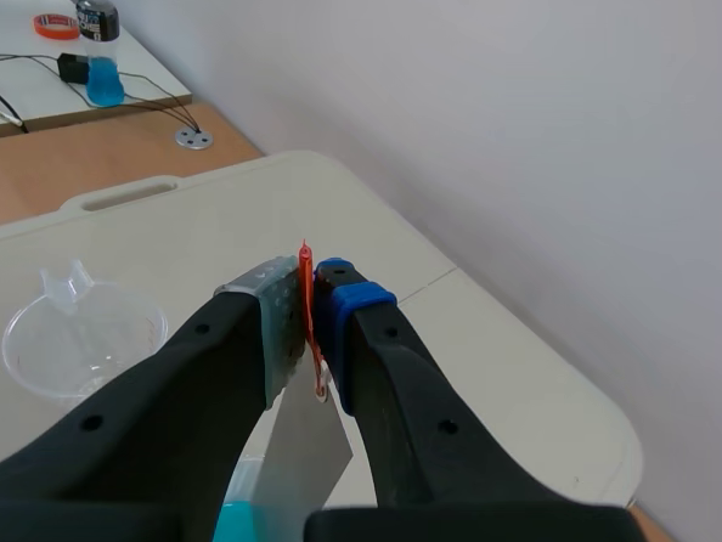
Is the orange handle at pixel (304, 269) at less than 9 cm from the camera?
No
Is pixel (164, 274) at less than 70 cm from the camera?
Yes
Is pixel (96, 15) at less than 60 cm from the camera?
No
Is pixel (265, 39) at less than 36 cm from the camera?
No
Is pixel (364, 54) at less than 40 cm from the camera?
No
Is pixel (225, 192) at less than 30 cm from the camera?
No
